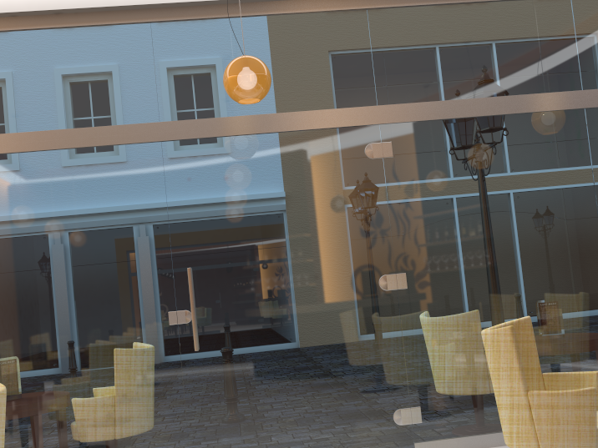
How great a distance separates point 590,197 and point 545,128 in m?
0.63

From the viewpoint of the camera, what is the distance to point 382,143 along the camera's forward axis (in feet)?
18.5

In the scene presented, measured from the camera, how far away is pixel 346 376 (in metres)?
5.43

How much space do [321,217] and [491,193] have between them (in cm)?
133

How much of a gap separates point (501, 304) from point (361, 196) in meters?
1.34

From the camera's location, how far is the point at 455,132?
569 centimetres

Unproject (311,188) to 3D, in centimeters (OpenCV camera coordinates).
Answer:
(10, -26, 554)

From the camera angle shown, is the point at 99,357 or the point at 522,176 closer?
the point at 99,357

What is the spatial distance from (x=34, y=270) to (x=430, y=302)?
2.90 meters

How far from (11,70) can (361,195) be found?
8.90 ft

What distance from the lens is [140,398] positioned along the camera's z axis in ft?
17.3

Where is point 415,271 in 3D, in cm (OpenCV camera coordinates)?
(88, 36, 556)

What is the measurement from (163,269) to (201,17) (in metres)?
1.91

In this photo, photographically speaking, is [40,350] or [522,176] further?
[522,176]

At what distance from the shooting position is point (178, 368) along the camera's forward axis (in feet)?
17.4

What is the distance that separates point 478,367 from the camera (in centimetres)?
553

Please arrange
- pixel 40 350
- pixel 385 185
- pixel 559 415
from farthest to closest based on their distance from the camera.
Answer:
pixel 385 185
pixel 40 350
pixel 559 415

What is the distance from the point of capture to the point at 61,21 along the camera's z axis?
18.0 ft

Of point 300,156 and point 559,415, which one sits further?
point 300,156

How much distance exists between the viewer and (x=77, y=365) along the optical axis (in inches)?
207

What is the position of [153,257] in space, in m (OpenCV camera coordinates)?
(-1.06, 0.24, 5.38)

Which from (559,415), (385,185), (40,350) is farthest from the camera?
(385,185)

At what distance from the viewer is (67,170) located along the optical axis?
538cm
